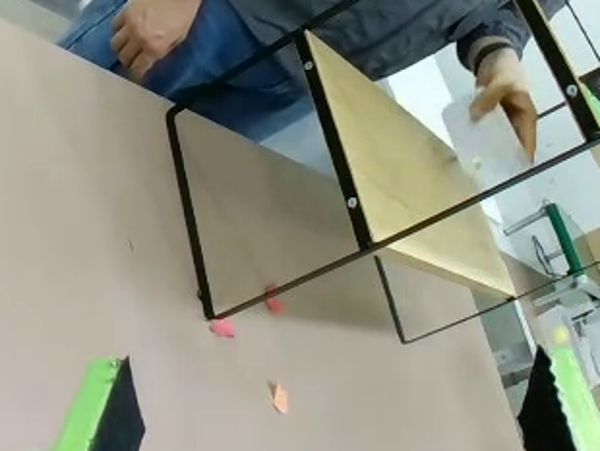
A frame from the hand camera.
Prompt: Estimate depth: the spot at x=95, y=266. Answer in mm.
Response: 487 millimetres

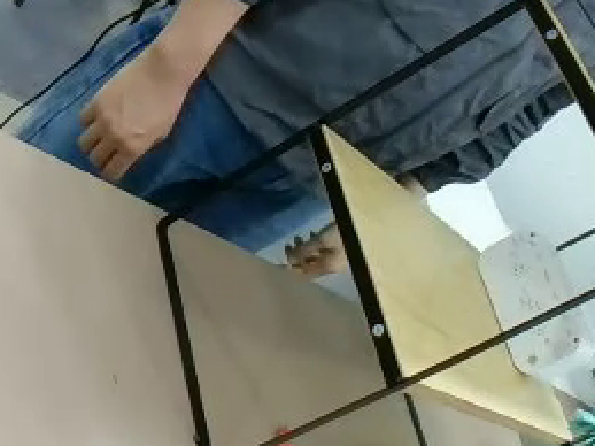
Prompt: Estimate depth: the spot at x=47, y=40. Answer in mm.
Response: 1990 millimetres

